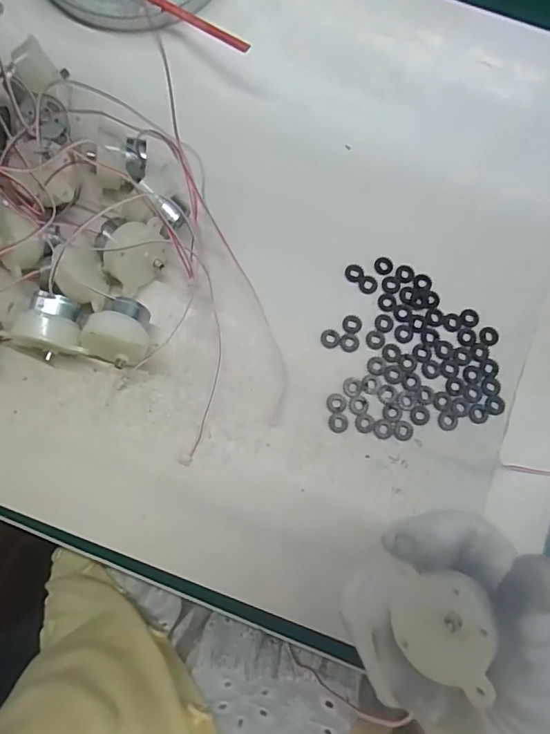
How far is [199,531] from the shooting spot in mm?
245

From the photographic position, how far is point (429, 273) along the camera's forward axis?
27.4cm

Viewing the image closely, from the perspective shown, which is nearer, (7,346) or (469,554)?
(469,554)

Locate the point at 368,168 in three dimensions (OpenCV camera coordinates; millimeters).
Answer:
(55, -118, 284)

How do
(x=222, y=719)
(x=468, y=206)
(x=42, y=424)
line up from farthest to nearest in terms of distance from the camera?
(x=468, y=206) > (x=42, y=424) > (x=222, y=719)

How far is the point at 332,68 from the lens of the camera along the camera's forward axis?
0.297 meters

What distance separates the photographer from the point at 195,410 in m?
0.257

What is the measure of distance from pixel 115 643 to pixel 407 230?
294 millimetres

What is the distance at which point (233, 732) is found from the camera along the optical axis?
219 mm

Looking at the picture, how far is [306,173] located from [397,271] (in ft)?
0.262

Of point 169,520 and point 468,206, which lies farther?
point 468,206

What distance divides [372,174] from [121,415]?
199mm

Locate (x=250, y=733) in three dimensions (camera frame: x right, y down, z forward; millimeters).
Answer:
(-11, 169, 221)

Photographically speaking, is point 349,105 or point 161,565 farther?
point 349,105

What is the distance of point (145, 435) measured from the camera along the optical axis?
253 millimetres

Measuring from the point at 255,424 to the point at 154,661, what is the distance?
0.437ft

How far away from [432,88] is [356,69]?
0.048m

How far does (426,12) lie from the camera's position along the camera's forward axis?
304 millimetres

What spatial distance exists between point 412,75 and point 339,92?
47mm

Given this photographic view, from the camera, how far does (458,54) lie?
300mm

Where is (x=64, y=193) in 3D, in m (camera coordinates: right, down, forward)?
(-0.111, -0.092, 0.253)

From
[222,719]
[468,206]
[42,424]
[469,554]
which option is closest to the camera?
[469,554]

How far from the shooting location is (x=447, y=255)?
0.908 ft
